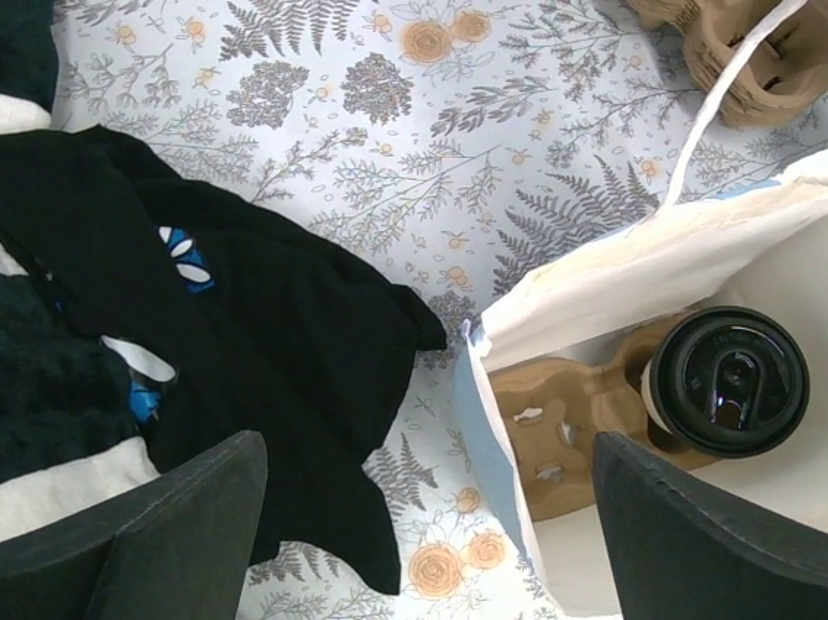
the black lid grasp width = 3 inches.
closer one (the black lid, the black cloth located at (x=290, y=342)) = The black lid.
